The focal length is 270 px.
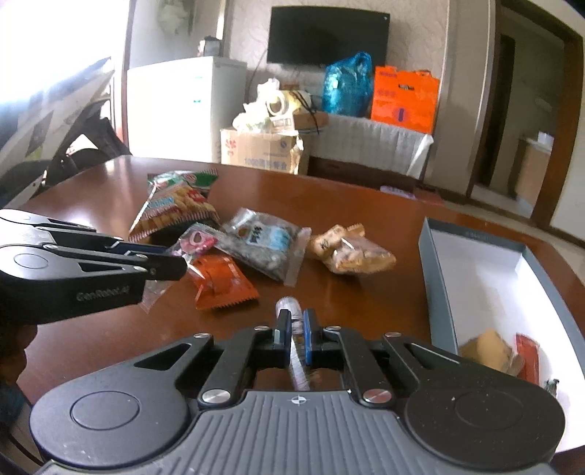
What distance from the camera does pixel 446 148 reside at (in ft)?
5.900

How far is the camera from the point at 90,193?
1.367ft

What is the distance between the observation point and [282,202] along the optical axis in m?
0.421

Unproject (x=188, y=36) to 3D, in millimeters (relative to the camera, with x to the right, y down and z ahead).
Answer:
(-1072, -2059, 1860)

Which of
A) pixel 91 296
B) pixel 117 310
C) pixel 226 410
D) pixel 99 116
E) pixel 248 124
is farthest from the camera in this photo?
pixel 248 124

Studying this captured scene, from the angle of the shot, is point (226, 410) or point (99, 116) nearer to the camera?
point (226, 410)

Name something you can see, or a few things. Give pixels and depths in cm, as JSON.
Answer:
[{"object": "tan packet", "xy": [488, 347], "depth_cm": 15.6}, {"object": "orange packet", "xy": [219, 281], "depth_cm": 21.7}, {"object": "grey open box", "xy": [439, 285], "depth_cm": 21.4}]

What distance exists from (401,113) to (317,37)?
2.992 feet

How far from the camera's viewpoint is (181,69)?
1438 mm

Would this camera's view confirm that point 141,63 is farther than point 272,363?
Yes

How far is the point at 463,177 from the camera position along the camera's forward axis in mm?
1854

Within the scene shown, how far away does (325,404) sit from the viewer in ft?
0.168

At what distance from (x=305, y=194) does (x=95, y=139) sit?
1146mm

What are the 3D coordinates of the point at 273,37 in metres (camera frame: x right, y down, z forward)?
(-0.202, -1.685, 1.675)

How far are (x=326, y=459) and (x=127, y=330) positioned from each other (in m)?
0.210

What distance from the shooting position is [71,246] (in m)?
0.136

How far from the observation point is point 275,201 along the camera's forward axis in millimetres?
423

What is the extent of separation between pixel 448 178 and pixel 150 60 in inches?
109.45
